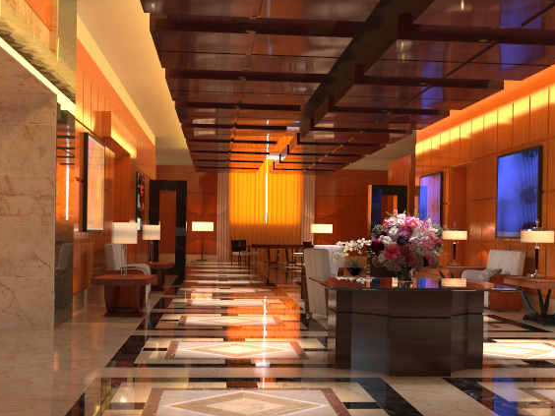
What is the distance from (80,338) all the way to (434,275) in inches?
473

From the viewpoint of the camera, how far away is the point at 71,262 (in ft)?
37.5

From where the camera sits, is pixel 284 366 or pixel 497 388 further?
pixel 284 366

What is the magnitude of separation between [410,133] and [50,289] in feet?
32.8

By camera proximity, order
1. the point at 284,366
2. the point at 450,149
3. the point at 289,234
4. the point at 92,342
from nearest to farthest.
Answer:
the point at 284,366 < the point at 92,342 < the point at 450,149 < the point at 289,234

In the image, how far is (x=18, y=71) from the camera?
8804mm

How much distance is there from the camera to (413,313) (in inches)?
282

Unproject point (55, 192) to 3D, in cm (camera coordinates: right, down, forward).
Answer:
(-259, -18, 1029)

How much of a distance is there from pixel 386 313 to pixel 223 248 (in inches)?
1079

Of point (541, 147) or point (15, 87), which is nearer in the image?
point (15, 87)

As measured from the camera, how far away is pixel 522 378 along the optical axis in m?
7.15

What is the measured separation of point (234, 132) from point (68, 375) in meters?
12.2

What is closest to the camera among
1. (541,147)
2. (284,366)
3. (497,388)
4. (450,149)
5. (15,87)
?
(497,388)

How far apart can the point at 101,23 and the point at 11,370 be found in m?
6.95

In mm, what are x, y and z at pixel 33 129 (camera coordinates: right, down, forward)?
(-2836, -914, 10288)

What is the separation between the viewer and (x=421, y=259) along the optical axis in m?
7.67

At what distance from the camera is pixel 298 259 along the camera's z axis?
34.8 meters

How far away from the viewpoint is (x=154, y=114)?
22872 millimetres

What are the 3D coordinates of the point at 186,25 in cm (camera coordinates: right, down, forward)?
(-96, -193, 930)

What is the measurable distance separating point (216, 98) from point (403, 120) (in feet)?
12.9

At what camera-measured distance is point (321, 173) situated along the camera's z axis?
31.0 meters

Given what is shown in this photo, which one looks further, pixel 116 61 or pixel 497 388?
pixel 116 61

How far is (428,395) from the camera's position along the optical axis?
6.30m
